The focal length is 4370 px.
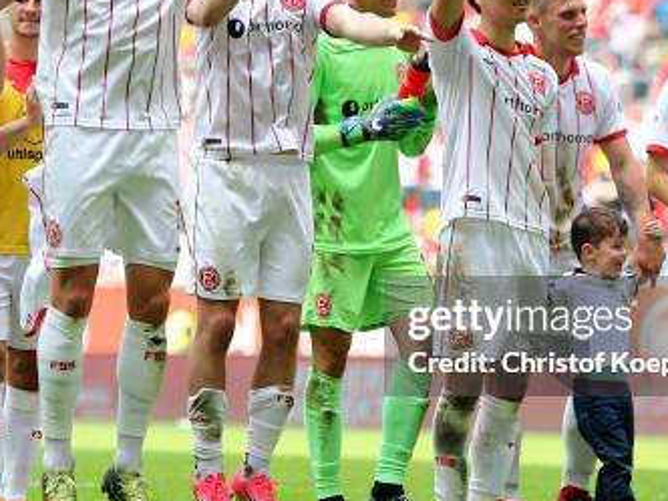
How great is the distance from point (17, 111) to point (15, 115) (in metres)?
0.05

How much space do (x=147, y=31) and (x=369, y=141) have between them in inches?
90.7

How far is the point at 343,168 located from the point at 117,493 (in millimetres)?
3623

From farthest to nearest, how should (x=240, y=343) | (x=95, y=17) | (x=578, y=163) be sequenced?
(x=240, y=343) → (x=578, y=163) → (x=95, y=17)

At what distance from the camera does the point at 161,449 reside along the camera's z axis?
34446 mm

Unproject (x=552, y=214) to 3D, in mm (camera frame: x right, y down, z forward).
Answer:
(997, -166, 19984)

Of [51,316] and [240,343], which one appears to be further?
[240,343]

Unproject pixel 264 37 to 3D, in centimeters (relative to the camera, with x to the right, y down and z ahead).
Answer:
(-29, -89, 1832)

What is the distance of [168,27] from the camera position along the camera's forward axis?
17.1 meters

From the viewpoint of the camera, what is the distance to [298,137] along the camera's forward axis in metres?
18.4

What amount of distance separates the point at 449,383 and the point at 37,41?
4.02 m

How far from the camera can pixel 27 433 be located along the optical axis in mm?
19183

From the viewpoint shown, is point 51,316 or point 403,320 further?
point 403,320

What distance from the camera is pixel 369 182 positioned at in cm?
2061

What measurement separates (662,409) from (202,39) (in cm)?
2266

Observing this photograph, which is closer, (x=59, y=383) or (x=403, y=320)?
(x=59, y=383)

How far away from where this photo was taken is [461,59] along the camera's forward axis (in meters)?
17.5

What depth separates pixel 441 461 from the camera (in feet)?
57.6

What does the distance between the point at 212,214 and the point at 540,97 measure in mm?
1438

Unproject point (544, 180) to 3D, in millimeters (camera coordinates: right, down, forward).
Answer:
(904, -303, 18793)

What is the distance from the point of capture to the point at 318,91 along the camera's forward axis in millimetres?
20509

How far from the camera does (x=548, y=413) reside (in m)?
41.4

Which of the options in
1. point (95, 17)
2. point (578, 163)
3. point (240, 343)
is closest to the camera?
point (95, 17)
